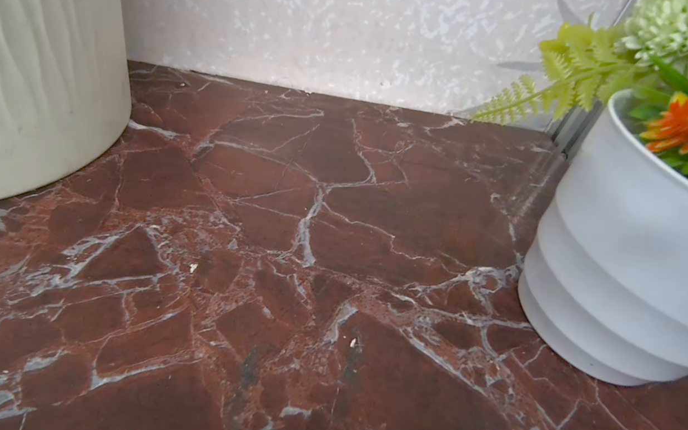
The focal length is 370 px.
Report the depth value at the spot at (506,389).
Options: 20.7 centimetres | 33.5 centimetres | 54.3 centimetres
20.7 centimetres
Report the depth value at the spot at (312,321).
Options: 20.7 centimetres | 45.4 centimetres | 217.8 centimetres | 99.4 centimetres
20.7 centimetres
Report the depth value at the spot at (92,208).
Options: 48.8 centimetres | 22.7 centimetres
22.7 centimetres
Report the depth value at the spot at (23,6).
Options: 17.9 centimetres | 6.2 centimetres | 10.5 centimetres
17.9 centimetres
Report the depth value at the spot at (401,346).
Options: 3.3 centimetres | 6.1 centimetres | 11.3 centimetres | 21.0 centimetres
21.0 centimetres
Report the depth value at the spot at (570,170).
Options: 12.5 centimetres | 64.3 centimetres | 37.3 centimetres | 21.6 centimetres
21.6 centimetres
